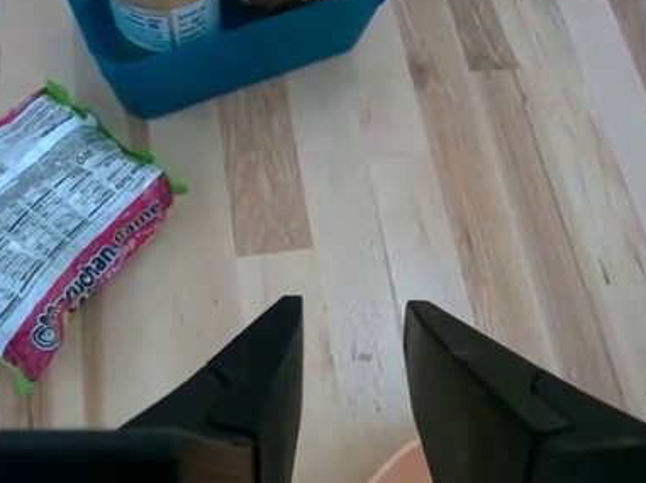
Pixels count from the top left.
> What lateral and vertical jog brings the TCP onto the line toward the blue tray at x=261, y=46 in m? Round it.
left by 0.04 m, up by 0.04 m
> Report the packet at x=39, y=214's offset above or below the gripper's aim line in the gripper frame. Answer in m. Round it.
down by 0.03 m
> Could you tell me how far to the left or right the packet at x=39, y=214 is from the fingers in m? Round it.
left by 0.14 m
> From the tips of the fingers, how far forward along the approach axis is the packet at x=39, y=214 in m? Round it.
0.16 m
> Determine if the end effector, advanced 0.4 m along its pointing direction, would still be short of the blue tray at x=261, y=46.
no
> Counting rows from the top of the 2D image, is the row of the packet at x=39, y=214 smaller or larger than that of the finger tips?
smaller
